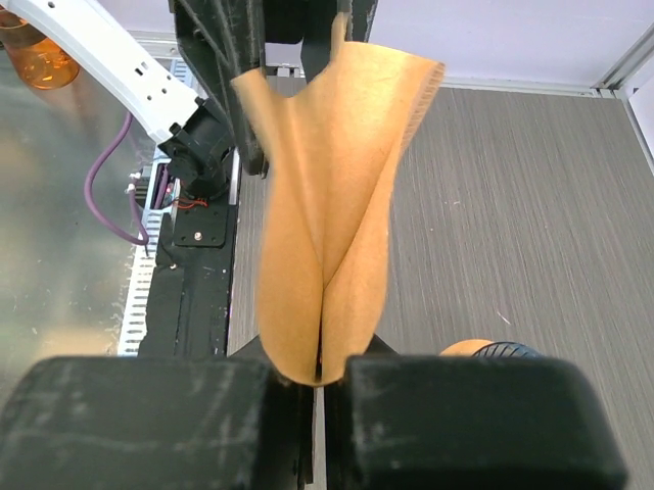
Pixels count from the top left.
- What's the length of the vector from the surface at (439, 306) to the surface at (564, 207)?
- Roughly 28.2 cm
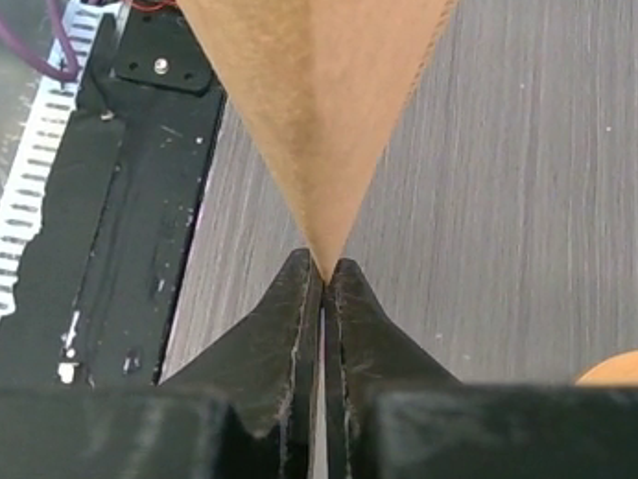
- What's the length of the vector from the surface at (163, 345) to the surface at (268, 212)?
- Roughly 11.2 cm
